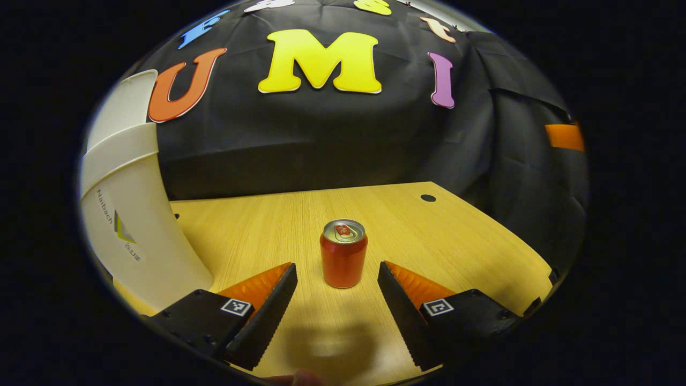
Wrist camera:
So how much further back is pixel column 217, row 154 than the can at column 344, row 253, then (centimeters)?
18.8 centimetres

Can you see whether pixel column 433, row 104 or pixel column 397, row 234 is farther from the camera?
pixel column 433, row 104

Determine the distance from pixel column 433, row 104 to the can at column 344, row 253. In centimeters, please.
63.6 centimetres

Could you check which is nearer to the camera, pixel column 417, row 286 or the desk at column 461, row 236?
pixel column 417, row 286

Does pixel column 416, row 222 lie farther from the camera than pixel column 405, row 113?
no

